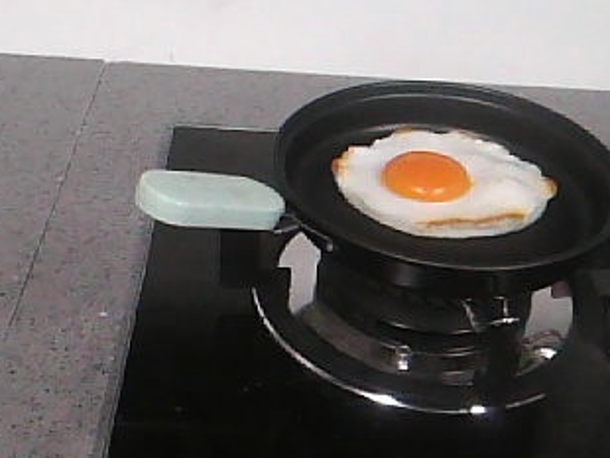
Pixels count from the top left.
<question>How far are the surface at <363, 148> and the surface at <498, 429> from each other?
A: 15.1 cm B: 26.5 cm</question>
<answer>A</answer>
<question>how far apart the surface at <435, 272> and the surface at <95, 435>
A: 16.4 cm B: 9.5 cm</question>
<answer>A</answer>
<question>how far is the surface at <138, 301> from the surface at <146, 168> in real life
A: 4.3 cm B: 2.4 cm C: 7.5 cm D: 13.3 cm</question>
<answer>D</answer>
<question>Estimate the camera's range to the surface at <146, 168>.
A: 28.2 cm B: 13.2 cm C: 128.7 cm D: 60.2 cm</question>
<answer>D</answer>
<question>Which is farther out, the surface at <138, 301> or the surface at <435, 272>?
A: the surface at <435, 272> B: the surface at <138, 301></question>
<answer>B</answer>
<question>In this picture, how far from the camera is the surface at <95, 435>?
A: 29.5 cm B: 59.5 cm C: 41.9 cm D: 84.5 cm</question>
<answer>C</answer>
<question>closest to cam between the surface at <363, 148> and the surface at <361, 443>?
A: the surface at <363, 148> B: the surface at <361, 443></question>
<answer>B</answer>
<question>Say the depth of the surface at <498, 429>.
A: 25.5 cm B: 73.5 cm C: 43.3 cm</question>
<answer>C</answer>
